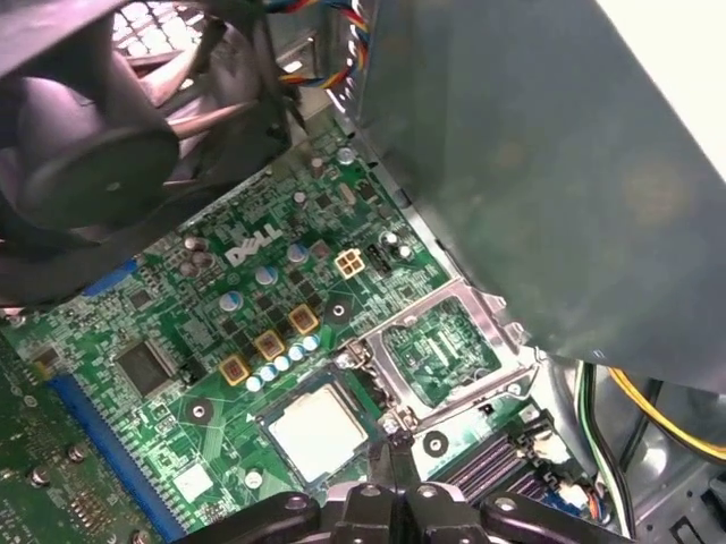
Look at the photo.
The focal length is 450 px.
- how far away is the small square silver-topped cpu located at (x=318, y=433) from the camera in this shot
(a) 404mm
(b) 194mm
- b
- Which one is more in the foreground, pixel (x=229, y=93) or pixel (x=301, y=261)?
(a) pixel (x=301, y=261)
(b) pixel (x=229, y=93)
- b
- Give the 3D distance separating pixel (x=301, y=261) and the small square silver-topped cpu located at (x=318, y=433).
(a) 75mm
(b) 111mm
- a
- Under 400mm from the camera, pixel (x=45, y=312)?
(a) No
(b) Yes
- b
